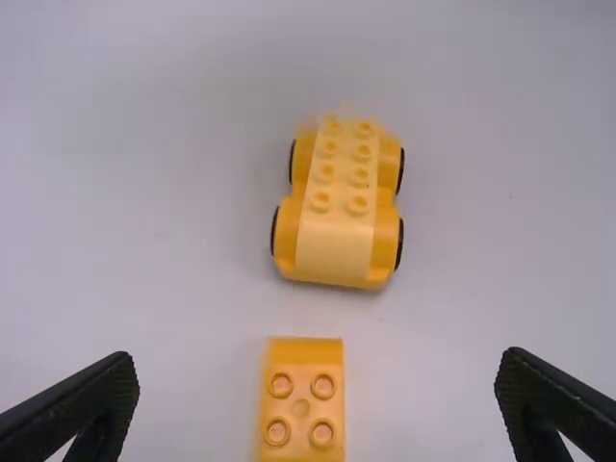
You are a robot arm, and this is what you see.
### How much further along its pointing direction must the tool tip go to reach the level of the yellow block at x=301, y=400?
The yellow block at x=301, y=400 is 0.025 m ahead.

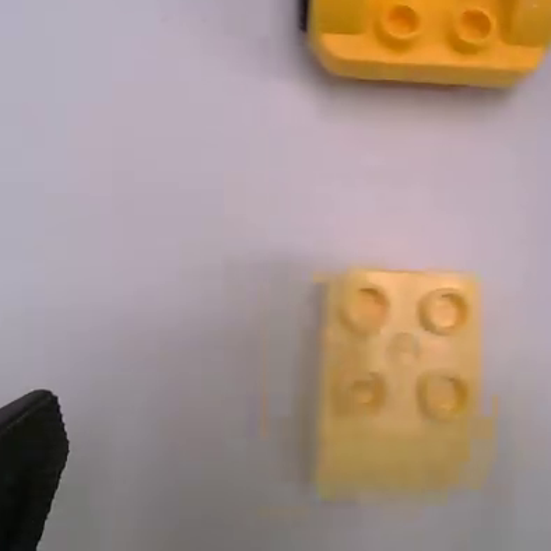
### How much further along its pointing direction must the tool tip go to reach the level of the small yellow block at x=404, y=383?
The small yellow block at x=404, y=383 is 0.012 m ahead.

